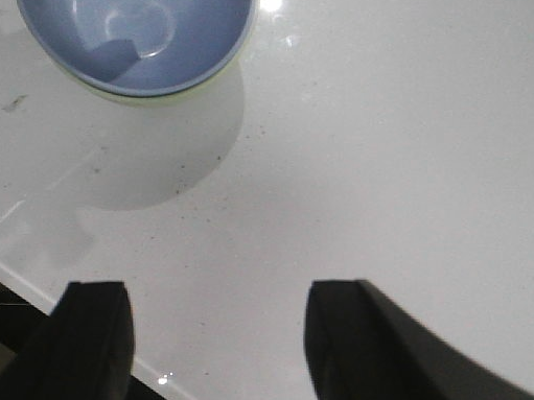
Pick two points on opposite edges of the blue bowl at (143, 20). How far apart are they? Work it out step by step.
Physical size ≈ 12.6 cm
Edge pixels: (25, 19), (250, 19)
Size in pixels = 250 - 25 = 225 px
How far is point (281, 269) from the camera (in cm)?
33.0
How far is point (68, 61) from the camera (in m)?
0.29
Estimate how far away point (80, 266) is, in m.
0.33
